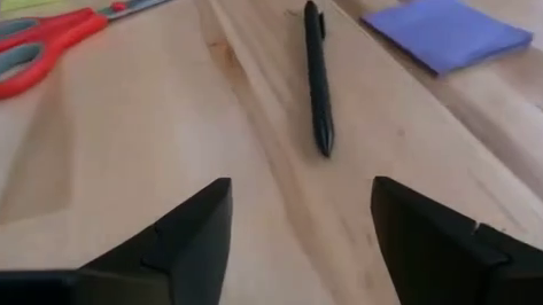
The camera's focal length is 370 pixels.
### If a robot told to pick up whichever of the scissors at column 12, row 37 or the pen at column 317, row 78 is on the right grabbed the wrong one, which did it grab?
the scissors

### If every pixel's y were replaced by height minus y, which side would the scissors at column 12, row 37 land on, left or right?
left

